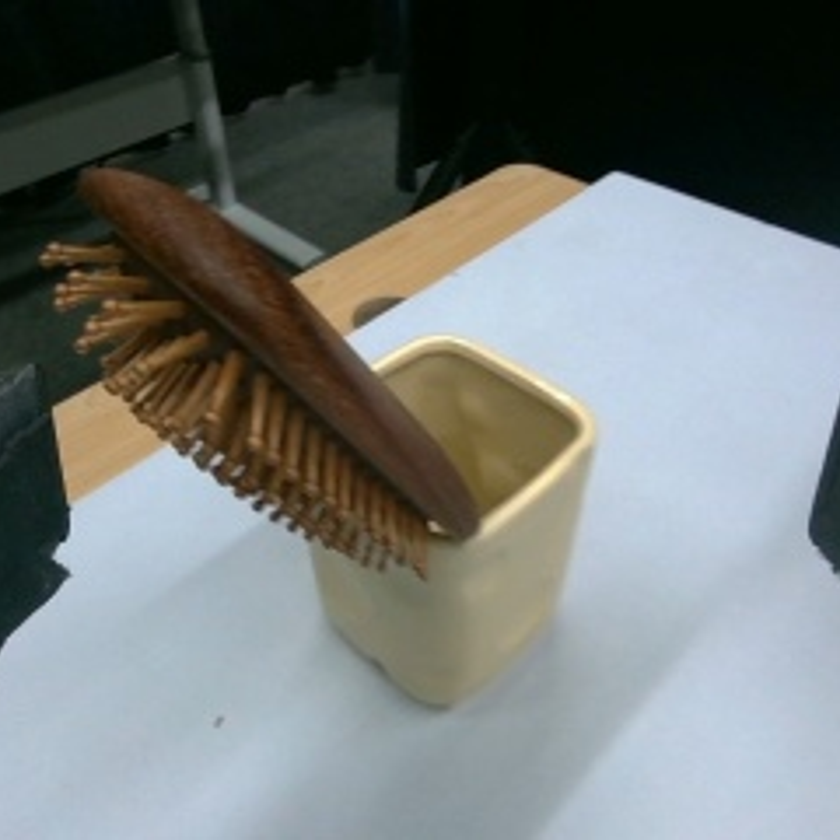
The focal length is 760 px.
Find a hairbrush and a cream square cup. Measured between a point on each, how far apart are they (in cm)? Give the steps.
Hairbrush: pixel (253, 418), depth ~ 15.8 cm
Cream square cup: pixel (442, 628), depth ~ 24.6 cm
Gap across the image ~ 8.2 cm
Depth gap = 24.6 - 15.8 = 8.8 cm
Total distance = sqrt(gap across the image**2 + depth gap**2) = sqrt(8.2**2 + 8.8**2) = 12.0 cm
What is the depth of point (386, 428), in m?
0.171
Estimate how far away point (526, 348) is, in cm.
45.4
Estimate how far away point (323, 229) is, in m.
1.765
